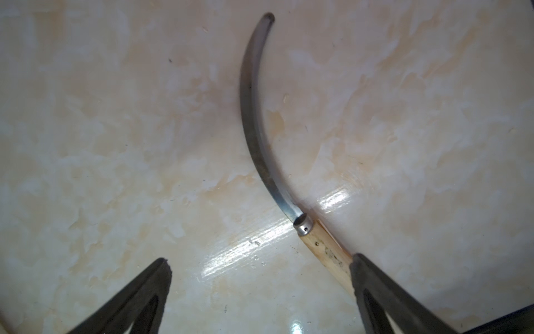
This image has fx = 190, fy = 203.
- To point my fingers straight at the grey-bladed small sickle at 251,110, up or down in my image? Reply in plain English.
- Seen from the hand camera, aiming at the grey-bladed small sickle at 251,110 calls for a shift up.
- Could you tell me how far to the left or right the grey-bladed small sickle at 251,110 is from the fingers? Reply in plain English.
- Centering the tool tip on the grey-bladed small sickle at 251,110 calls for a sideways translation of 0.9 centimeters to the left.
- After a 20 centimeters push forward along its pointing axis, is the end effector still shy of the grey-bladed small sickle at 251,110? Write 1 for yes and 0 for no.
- 0
